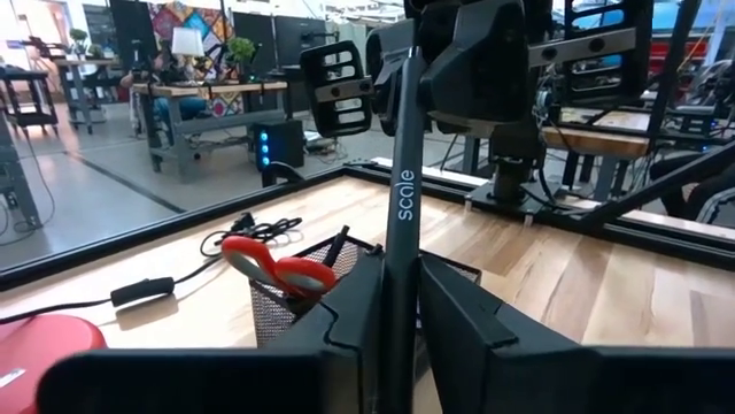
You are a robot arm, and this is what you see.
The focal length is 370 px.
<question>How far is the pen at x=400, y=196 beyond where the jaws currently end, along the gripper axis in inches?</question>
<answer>0.4 inches</answer>
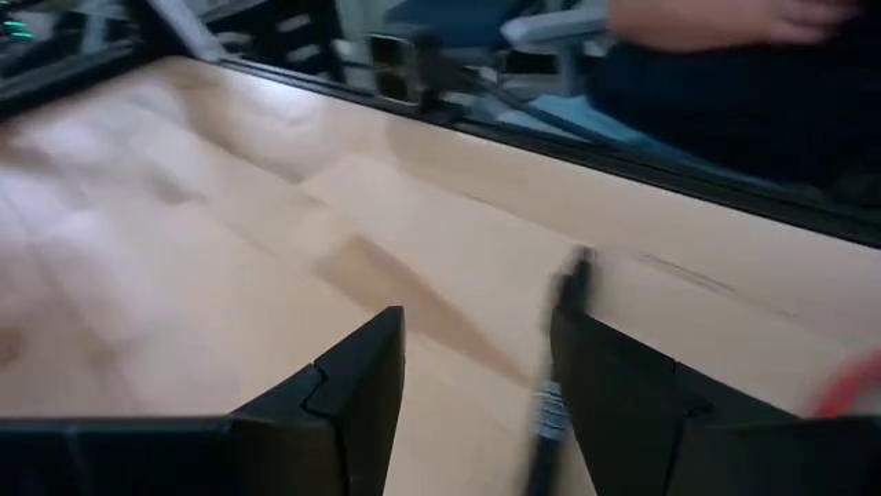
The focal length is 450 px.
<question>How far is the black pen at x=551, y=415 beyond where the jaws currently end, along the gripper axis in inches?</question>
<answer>0.7 inches</answer>
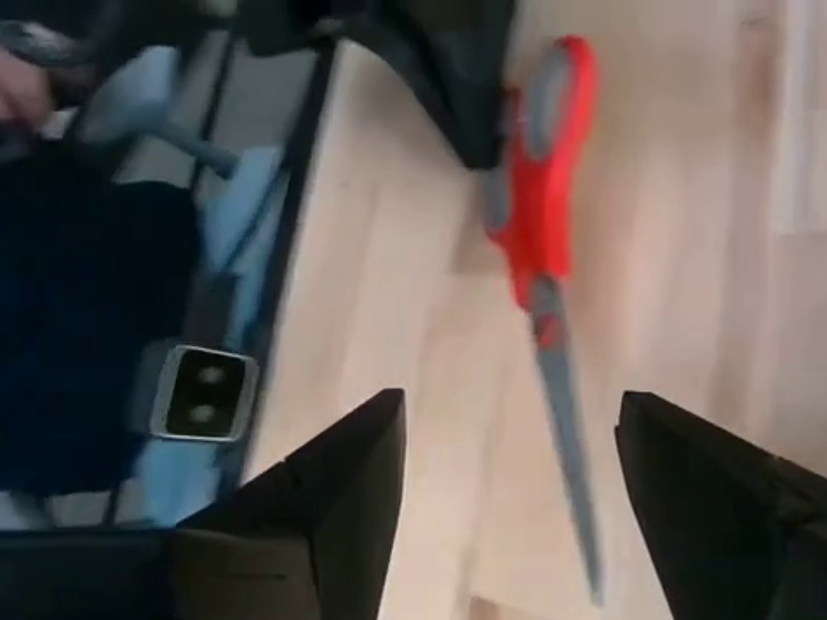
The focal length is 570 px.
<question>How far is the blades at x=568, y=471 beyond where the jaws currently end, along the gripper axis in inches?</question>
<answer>3.1 inches</answer>
